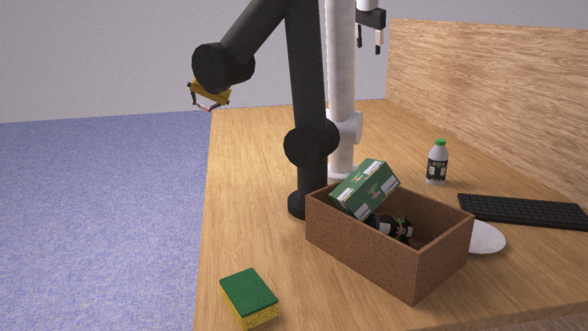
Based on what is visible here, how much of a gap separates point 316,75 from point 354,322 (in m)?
0.536

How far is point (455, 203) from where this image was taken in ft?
3.485

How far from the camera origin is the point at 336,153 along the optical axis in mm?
1157

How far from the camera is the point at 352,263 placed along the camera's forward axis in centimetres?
80.0

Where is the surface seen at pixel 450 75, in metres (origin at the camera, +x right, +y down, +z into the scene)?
(0.656, -0.375, 1.580)

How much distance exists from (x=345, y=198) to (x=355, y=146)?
0.755 metres

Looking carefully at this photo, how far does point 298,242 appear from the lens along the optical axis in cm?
90.3

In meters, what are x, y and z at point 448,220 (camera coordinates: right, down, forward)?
(0.334, 0.120, 0.814)

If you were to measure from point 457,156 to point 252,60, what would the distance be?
2.841 feet

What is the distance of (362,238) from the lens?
755 millimetres

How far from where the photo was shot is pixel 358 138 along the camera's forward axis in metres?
1.145

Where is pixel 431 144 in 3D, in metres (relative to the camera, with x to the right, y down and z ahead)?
(0.548, -0.082, 1.503)

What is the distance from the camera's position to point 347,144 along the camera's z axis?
1.144m

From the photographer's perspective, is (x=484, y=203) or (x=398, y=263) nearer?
(x=398, y=263)

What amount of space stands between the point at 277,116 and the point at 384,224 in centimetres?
123.7

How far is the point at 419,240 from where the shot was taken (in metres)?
0.891

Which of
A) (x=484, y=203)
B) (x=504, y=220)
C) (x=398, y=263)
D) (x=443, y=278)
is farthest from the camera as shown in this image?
(x=484, y=203)

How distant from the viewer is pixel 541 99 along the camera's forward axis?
3.711 ft

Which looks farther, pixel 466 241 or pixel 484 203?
pixel 484 203

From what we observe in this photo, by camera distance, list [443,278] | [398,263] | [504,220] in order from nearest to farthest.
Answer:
[398,263], [443,278], [504,220]

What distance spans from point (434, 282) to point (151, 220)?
2.183 m

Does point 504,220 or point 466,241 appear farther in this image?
point 504,220

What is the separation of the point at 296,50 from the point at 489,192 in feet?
2.349
